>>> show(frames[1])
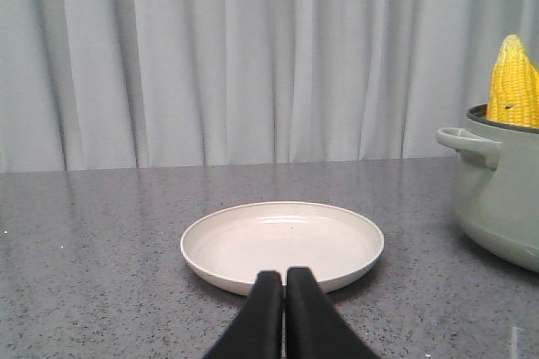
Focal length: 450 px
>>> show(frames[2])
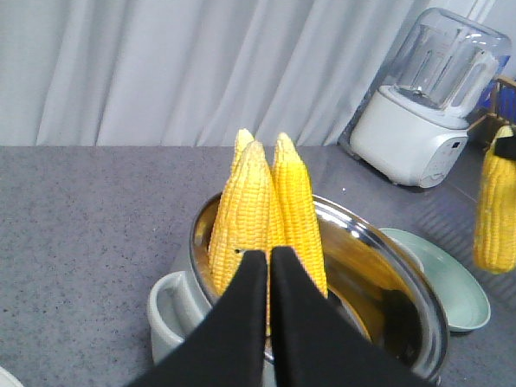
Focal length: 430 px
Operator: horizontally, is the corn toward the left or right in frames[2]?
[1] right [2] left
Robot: 1
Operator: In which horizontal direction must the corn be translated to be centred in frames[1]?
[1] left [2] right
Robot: 1
